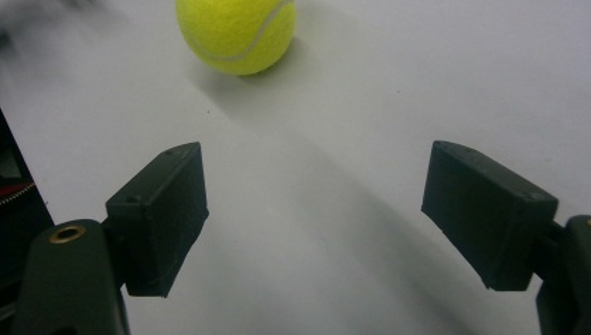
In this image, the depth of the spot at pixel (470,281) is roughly 4.4 inches.
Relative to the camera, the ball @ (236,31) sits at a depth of 5.8 inches.
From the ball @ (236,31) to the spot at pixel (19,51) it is 11.1 inches.
